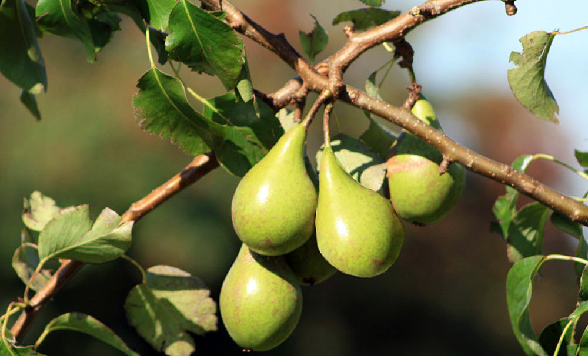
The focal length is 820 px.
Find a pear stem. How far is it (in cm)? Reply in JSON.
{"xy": [326, 124], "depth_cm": 56.3}
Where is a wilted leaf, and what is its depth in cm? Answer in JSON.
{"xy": [534, 76], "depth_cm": 62.2}
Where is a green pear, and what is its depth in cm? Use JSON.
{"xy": [277, 198], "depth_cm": 54.6}
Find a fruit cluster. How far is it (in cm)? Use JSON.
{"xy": [321, 228], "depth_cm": 54.0}
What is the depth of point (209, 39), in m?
0.55
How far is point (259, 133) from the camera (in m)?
0.59
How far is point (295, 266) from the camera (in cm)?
61.2
